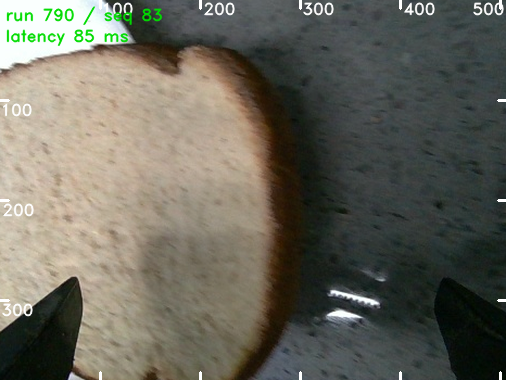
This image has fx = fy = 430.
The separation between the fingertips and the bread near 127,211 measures 4.7 cm.
